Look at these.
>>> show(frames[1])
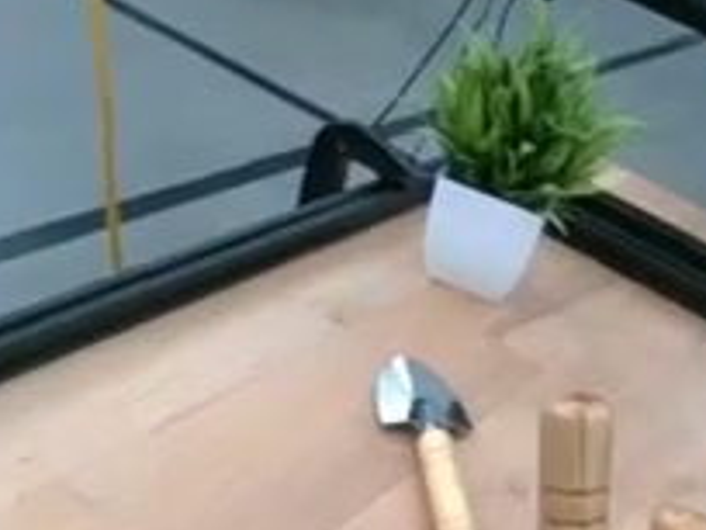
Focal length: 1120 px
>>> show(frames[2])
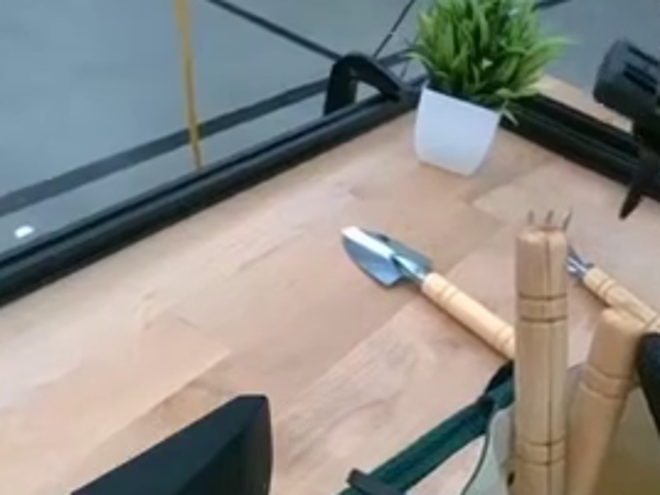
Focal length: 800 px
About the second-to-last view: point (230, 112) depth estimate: 121.2 in
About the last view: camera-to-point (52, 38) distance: 110.0 in
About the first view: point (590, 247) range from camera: 30.4 in
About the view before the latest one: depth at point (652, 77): 153.0 in
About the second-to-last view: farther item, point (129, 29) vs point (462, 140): point (129, 29)
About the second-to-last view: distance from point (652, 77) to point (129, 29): 67.7 in
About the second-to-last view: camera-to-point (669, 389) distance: 25.1 in
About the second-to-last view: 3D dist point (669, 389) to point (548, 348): 3.0 in
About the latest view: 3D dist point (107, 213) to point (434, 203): 9.8 in
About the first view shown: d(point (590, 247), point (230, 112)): 93.8 in
